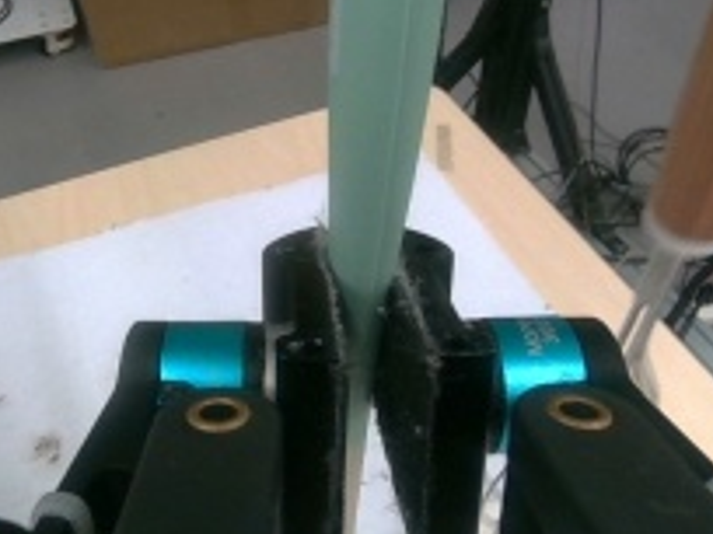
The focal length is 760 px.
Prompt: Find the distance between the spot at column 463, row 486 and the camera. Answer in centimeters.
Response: 8.4 cm

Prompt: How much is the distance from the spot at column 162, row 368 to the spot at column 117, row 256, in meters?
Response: 0.499 m

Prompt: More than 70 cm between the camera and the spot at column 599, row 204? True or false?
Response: true

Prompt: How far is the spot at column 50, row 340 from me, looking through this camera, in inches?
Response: 19.7 in

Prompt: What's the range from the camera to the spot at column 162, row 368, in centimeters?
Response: 8.3 cm

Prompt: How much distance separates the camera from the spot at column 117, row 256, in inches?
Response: 21.9 in

